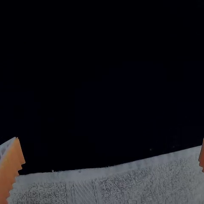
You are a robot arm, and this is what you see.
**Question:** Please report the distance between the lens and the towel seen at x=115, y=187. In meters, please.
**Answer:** 0.173 meters.

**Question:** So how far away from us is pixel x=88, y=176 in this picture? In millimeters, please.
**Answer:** 171 millimeters.

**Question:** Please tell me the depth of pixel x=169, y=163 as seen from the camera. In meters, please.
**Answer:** 0.192 meters.

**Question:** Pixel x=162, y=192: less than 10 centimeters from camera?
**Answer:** No.

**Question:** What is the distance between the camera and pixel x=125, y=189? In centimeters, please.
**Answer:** 17.4 centimeters.

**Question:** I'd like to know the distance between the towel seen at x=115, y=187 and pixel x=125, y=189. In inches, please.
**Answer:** 0.4 inches.

